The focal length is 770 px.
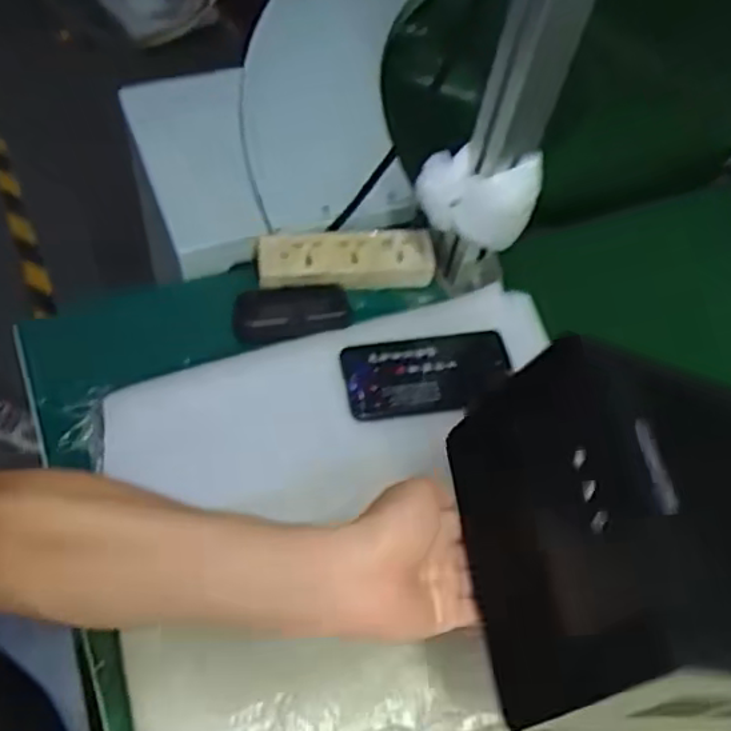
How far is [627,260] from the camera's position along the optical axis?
1.16 meters

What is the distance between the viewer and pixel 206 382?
0.68 meters

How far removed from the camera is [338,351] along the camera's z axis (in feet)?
2.29

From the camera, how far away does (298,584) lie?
41.3cm

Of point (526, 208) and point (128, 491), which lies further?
point (526, 208)

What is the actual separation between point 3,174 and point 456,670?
1910mm

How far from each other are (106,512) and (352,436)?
0.27m

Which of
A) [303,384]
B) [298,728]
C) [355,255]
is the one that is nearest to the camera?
[298,728]

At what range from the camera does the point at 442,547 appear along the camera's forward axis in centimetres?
47.6

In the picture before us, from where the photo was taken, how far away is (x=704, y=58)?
109.8cm

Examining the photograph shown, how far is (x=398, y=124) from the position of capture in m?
0.94

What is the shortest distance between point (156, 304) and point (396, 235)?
0.812ft

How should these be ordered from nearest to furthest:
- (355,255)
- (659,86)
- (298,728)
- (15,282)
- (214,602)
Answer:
1. (214,602)
2. (298,728)
3. (355,255)
4. (659,86)
5. (15,282)

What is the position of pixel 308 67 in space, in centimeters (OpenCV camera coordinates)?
(-6.8, -35.8, 91.9)

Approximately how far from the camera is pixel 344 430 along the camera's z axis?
2.199 ft

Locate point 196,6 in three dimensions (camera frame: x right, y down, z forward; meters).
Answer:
(-0.524, -1.116, 2.376)

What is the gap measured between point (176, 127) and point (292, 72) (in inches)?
6.11

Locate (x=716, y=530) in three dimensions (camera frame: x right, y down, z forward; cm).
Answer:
(19.0, 8.9, 41.4)

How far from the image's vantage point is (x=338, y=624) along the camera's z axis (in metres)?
0.41

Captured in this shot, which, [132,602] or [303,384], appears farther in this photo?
[303,384]

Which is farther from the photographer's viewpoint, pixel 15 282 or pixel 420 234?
pixel 15 282

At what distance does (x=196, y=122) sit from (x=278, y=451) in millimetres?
415
